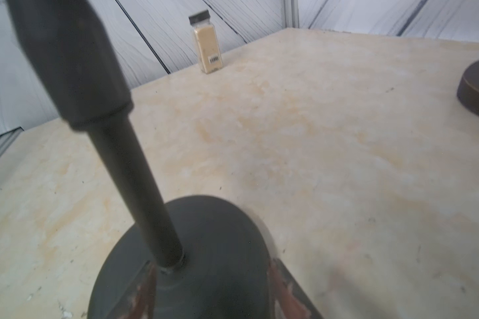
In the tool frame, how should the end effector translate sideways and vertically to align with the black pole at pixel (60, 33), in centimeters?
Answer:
Left 4.4 centimeters and up 8.4 centimeters.
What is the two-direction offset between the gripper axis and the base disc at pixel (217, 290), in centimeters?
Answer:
Right 0.2 centimeters and down 3.6 centimeters.
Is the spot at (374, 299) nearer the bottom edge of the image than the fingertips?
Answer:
Yes.
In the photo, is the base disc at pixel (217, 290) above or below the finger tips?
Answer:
Below.
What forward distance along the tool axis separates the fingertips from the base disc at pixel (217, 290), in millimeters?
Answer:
11 millimeters.
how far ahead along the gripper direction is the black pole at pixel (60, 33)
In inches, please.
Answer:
0.2 inches.
